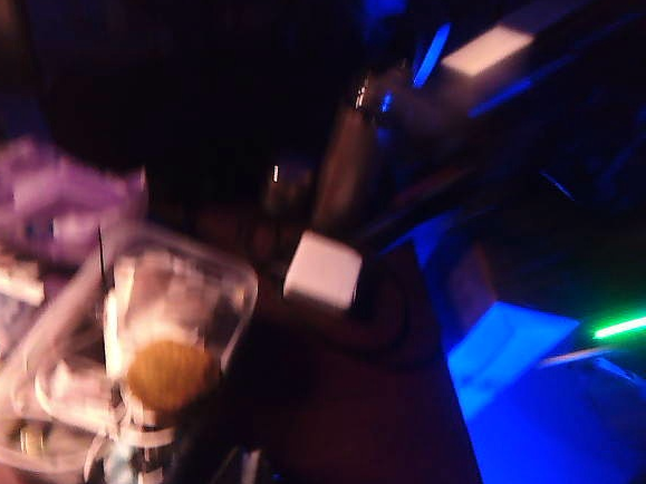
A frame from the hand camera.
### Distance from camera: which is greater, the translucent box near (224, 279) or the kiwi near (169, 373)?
The translucent box

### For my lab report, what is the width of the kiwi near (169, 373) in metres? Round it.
About 0.06 meters

